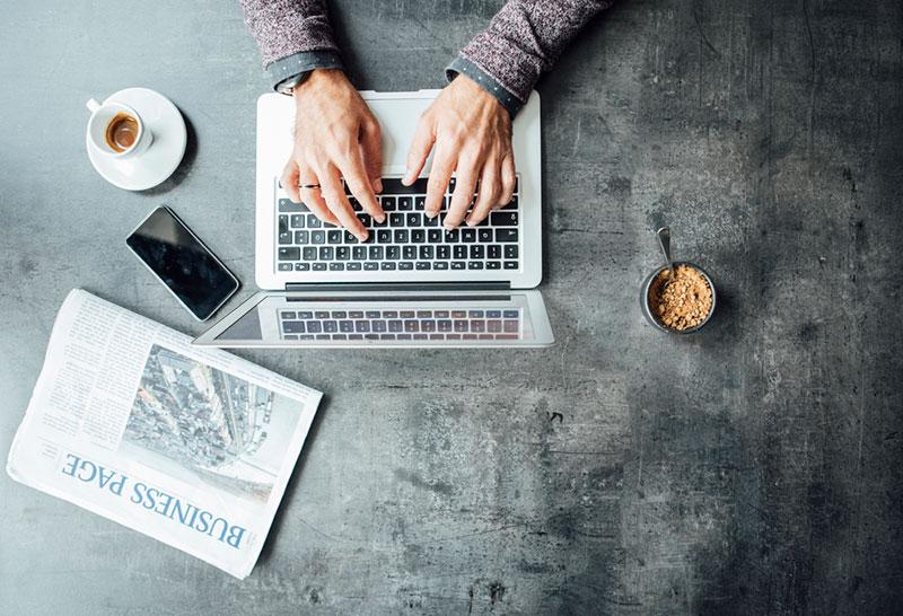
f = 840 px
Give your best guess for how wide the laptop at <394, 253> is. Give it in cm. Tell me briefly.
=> Width-wise, the laptop at <394, 253> comes in at 32.3 cm.
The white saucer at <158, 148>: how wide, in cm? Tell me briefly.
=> In reality, the white saucer at <158, 148> is 11.6 cm wide.
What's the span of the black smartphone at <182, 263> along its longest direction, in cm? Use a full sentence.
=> The true length of the black smartphone at <182, 263>, not its pixel size, is 13.7 cm.
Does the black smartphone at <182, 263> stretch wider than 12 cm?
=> no
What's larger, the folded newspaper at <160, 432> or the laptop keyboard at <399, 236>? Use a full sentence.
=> When the folded newspaper at <160, 432> is compared to the laptop keyboard at <399, 236>, the one with the greater longest dimension is the folded newspaper.
